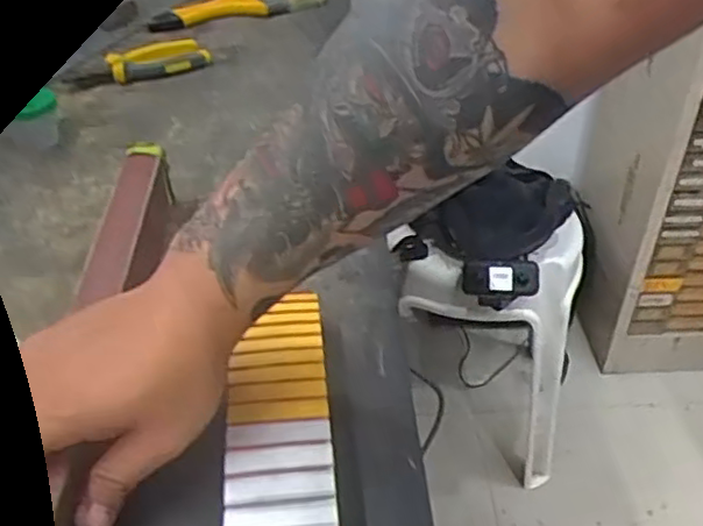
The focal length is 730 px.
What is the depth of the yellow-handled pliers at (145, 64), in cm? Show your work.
Edge pixels: (59, 83), (211, 52)
True size across the line of sight ≈ 16.2 cm
Apparent size = √((211 − 59)² + (83 − 52)²) = 155 px
Distance = focal length × true size / apparent size = 730 × 16.2 / 155 = 76.3 cm
